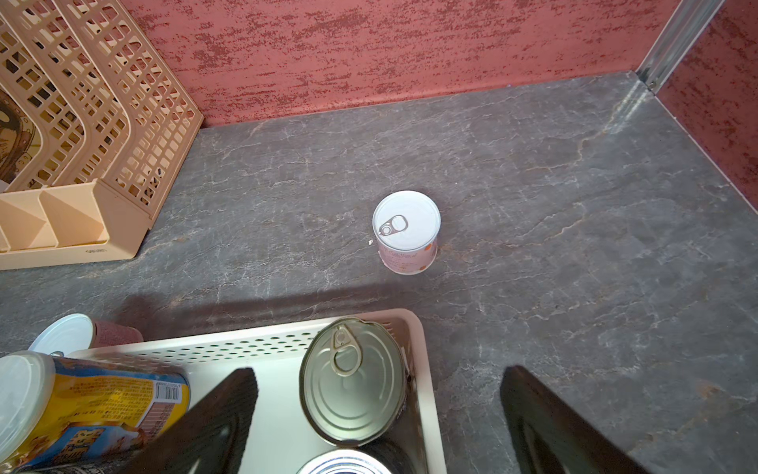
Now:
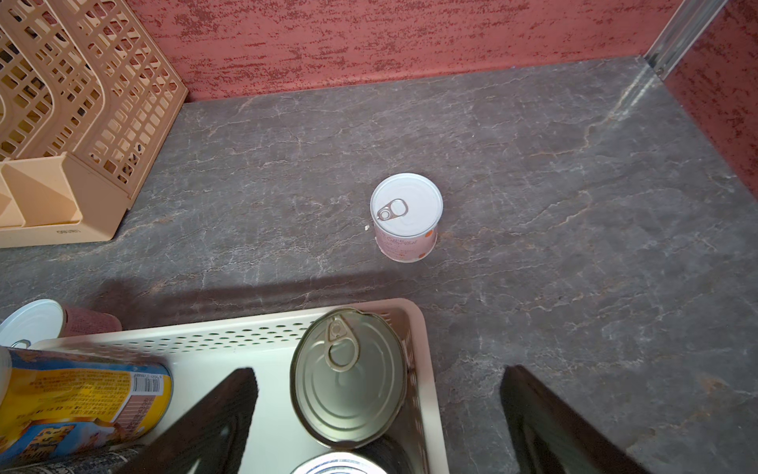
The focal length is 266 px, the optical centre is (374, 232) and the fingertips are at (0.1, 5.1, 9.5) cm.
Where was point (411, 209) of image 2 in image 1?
[411, 224]
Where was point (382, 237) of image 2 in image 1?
[384, 251]
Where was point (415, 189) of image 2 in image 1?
[414, 206]
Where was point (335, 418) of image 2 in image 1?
[340, 419]
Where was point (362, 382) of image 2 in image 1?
[364, 386]
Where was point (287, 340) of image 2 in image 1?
[296, 350]
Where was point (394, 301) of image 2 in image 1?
[395, 311]
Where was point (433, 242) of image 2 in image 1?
[433, 255]
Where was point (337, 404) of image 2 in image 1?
[342, 406]
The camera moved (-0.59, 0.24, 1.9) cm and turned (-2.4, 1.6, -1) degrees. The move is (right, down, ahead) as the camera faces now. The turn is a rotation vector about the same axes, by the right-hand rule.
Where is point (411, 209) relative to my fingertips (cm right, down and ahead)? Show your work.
In image 1: (411, 224)
Lens distortion: small
Corrected for the turn = (411, 224) rotated by (2.4, -1.6, 1) degrees = (404, 213)
Disparity in x = 404 − 411 = -7 px, too small to triangulate
Estimated depth ≈ 27.5 cm
Right of the camera ≈ 3.8 cm
Down from the camera ≈ -2.2 cm
Offset = (right, down, depth) − fingertips = (3.8, -2.2, 27.5) − (0.1, 5.1, 9.5) = (3.7, -7.3, 18.0) cm
Between the fingers? no
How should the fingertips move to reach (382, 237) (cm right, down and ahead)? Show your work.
In image 1: (384, 251)
Lens distortion: small
Corrected for the turn = (384, 251) rotated by (2.4, -1.6, 1) degrees = (376, 240)
Disparity in x = 376 − 382 = -6 px, too small to triangulate
Estimated depth ≈ 28.6 cm
Right of the camera = (x − centre x) × depth / focal length = (382 − 374) × 28.6 / 266 = 0.9 cm
Down from the camera = (y − centre y) × depth / focal length = (237 − 232) × 28.6 / 266 = 0.5 cm
Offset = (right, down, depth) − fingertips = (0.9, 0.5, 28.6) − (0.1, 5.1, 9.5) = (0.8, -4.6, 19.1) cm
Between the fingers? no
